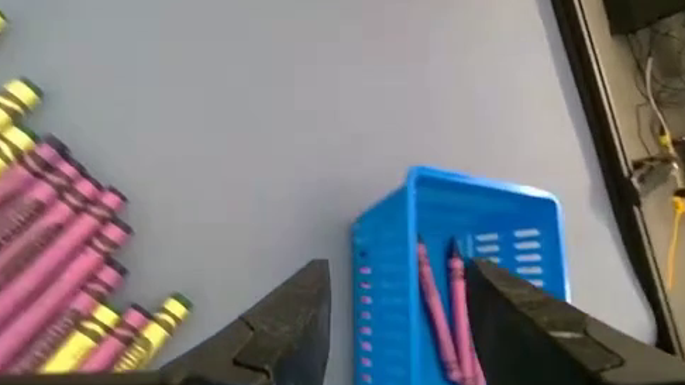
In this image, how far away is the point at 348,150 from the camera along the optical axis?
244 millimetres

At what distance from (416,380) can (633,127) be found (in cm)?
259.6

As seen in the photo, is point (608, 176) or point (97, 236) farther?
point (608, 176)

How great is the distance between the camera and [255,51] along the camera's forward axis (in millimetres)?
224

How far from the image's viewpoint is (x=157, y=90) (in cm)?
19.5

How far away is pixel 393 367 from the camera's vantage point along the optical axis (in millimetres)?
185

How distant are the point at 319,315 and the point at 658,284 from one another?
41.9 cm

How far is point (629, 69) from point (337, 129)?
8.769ft

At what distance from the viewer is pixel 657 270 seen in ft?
1.269

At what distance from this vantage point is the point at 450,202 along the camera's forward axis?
0.747 ft

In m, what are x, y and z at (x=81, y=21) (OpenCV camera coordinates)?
(-0.102, -0.067, 0.183)

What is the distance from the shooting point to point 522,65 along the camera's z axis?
35.1 centimetres

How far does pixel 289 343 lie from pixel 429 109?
0.241 m

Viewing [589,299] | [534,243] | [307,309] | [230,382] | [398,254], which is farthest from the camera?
[589,299]

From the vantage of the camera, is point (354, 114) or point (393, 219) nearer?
point (393, 219)

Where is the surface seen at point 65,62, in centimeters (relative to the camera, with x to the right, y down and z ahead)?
(-10.5, -4.9, 17.7)

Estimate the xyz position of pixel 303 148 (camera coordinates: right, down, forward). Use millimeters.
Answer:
(-19, -22, 229)

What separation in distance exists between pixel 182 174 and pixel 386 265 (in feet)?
0.311

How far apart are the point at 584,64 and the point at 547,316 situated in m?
0.382

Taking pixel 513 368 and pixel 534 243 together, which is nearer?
pixel 513 368

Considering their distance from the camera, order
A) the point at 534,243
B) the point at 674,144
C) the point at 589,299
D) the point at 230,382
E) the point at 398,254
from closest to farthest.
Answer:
1. the point at 230,382
2. the point at 398,254
3. the point at 534,243
4. the point at 589,299
5. the point at 674,144

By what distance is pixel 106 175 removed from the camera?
0.583 ft

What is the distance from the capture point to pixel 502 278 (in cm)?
8.9
